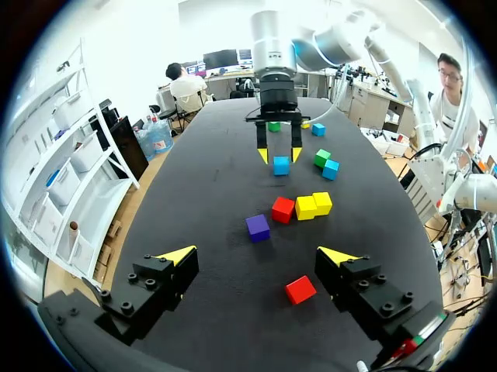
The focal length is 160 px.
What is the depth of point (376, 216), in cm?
26.8
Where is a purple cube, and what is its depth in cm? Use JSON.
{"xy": [258, 228], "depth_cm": 24.4}
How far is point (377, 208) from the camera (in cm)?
28.0
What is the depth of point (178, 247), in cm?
25.3
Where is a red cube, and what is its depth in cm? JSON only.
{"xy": [300, 290], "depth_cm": 17.5}
